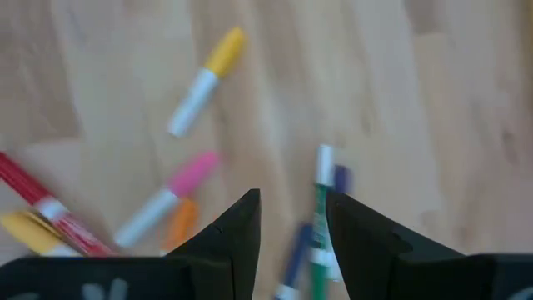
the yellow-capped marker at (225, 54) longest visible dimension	3.5 in.
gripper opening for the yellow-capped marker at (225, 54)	0.6 in.
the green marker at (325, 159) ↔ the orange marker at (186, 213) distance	4.3 in.
